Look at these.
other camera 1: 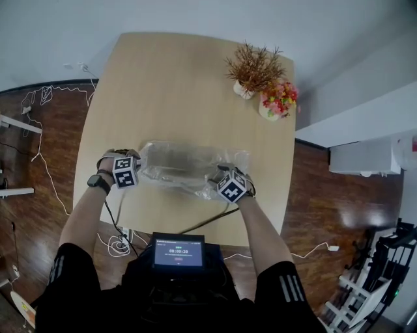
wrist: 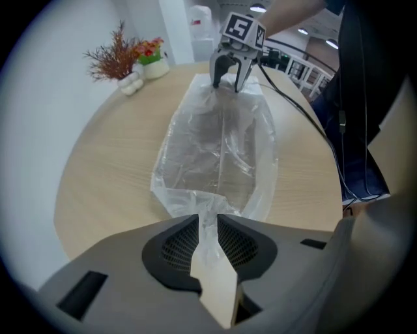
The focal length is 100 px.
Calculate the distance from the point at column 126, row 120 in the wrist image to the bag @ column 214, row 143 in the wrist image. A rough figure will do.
Close to 11 in.
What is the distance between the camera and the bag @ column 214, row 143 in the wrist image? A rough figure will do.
That's 7 in.
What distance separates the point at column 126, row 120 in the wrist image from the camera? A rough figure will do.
9 in or so.
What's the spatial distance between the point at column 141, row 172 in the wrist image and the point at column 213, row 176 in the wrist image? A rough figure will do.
Roughly 5 in.
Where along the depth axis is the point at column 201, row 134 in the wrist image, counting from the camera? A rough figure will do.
Looks like 7 in.
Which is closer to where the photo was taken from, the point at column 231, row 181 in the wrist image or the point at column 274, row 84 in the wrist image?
The point at column 231, row 181 in the wrist image is closer to the camera.
